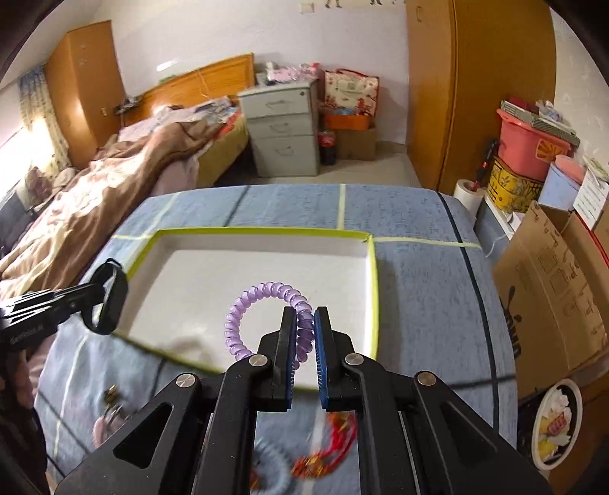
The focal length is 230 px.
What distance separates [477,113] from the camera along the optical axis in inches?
22.90

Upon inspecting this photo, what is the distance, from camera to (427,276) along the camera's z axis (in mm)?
220

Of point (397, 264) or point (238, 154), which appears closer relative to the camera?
point (397, 264)

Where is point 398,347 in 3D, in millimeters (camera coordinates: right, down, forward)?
(81, 78, 176)

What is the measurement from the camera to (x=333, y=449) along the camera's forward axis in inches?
4.80

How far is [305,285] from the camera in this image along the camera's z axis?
0.230 metres

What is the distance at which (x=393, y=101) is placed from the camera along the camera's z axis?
127.5 cm

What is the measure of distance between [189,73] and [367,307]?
198.6cm

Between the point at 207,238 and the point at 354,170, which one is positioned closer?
the point at 207,238

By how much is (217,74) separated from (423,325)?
186.1 centimetres

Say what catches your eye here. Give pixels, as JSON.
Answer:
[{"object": "purple spiral hair tie", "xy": [243, 304]}, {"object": "red charm bracelet", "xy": [331, 446]}]

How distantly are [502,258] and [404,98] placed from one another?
4.367ft

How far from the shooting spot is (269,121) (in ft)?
3.723

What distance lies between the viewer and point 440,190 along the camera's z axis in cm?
90.0

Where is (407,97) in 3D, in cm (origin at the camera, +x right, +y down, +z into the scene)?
(72.1, -109.5, 122.6)

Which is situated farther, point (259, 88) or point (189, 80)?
point (189, 80)

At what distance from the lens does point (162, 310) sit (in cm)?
22.4

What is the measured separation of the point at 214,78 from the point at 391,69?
1.238m
